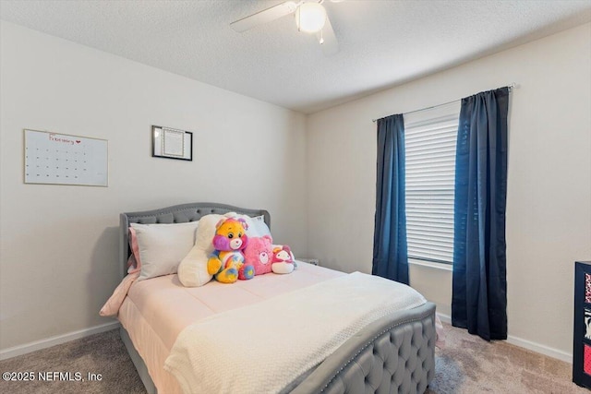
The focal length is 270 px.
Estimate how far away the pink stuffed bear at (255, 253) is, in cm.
230.3
